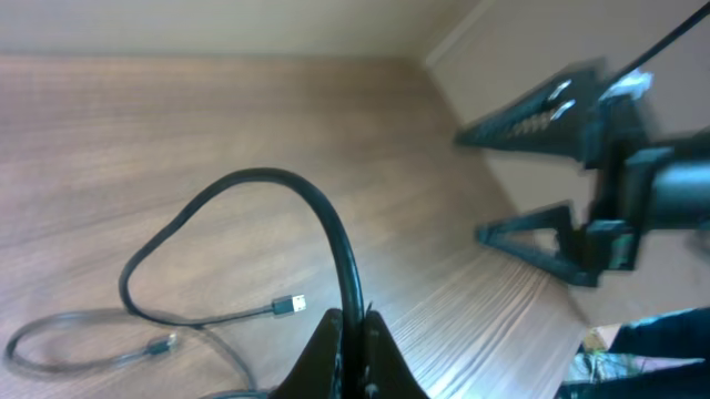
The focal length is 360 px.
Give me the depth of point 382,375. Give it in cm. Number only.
6.1
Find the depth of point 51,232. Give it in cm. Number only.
36.3
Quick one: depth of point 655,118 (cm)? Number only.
66.7
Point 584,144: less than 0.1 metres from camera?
nope
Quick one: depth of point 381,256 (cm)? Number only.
58.5
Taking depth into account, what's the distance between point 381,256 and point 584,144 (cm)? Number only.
43.1
